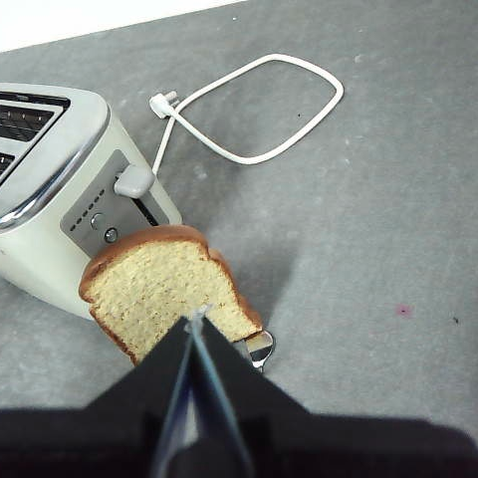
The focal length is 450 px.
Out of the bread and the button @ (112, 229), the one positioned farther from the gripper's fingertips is the button.
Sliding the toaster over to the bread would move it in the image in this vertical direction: down.
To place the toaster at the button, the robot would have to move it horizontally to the right in the image.
